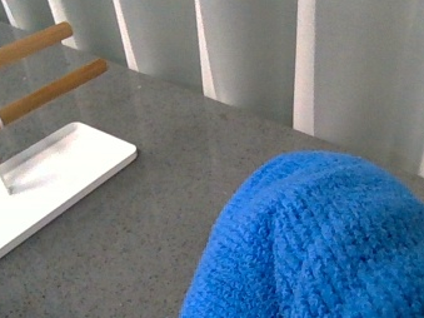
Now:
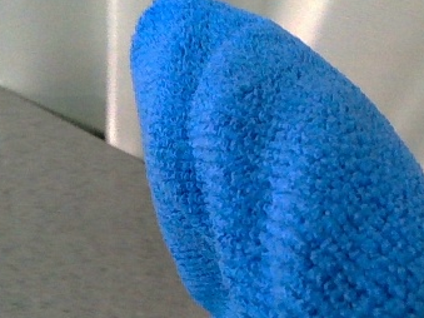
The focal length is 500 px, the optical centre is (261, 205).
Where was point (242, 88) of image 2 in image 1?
moved
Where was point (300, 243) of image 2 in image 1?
moved
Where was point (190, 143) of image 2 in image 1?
moved
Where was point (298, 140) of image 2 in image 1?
moved
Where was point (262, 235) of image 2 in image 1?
moved
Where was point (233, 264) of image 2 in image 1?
moved
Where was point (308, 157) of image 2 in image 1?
moved
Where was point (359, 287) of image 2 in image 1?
moved
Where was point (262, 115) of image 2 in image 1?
moved
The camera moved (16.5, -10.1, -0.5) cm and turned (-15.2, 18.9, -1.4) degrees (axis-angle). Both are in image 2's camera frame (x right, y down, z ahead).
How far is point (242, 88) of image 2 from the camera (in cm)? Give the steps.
In image 1: it moved, so can't triangulate
Depth: about 8.1 cm
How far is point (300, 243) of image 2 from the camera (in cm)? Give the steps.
In image 1: it moved, so can't triangulate
Depth: about 6.6 cm
